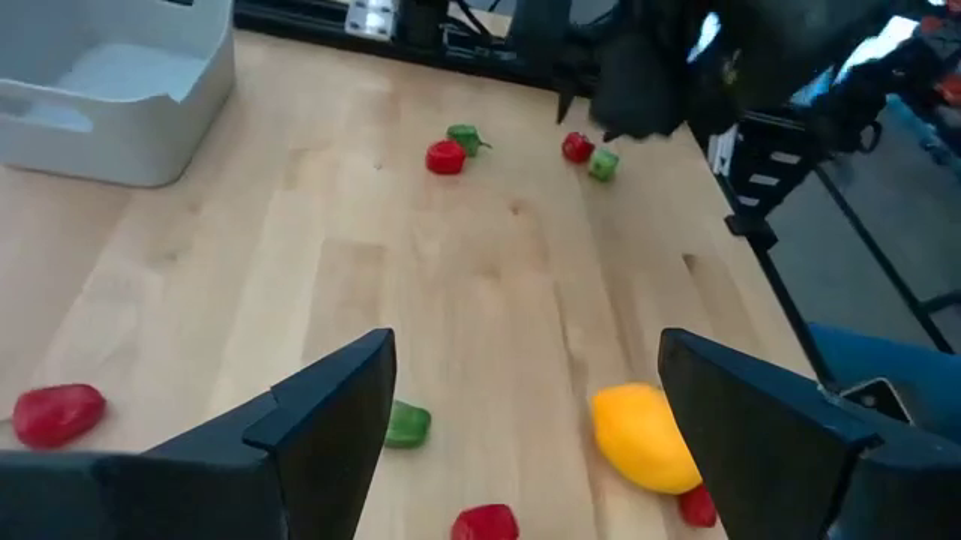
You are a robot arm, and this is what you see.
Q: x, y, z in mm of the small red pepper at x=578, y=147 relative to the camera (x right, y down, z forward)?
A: (99, -135, 513)
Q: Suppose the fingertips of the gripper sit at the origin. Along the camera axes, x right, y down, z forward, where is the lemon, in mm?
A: (82, 78, 180)
